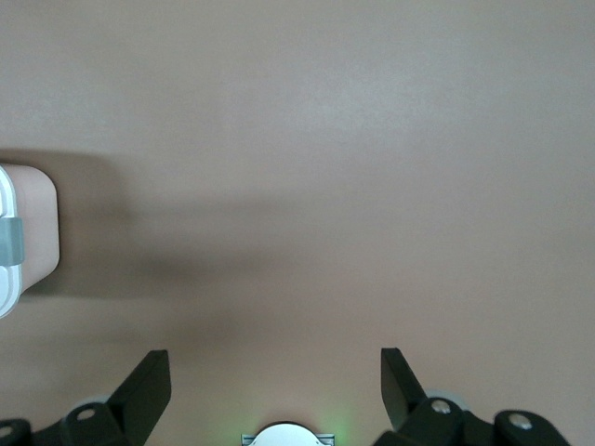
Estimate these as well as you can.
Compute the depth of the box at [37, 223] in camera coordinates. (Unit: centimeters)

approx. 55.2 centimeters

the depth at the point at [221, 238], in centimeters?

approx. 62.8 centimeters

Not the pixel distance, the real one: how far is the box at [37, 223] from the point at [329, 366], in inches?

approx. 21.6 inches

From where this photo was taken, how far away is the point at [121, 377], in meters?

approx. 0.685 meters

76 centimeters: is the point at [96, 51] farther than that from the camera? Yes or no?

no

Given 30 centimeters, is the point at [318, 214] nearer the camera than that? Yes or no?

no

